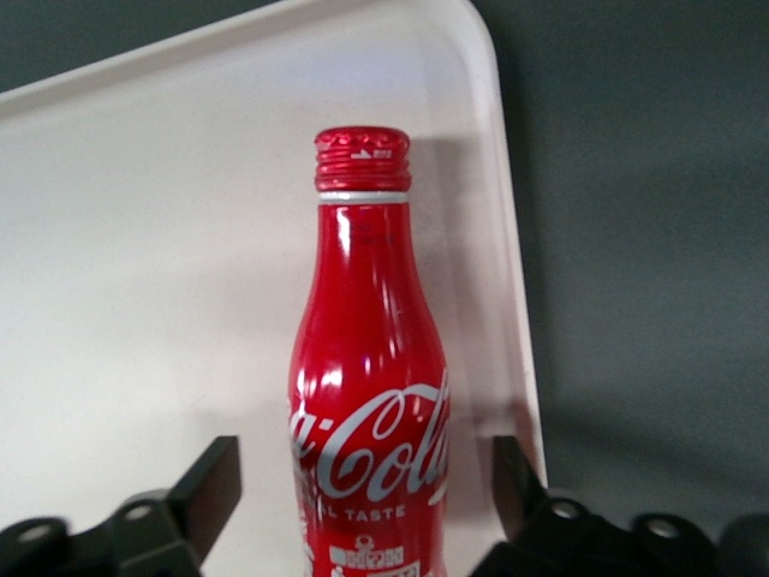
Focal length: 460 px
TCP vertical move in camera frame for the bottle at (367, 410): Up
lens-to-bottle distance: 13 centimetres
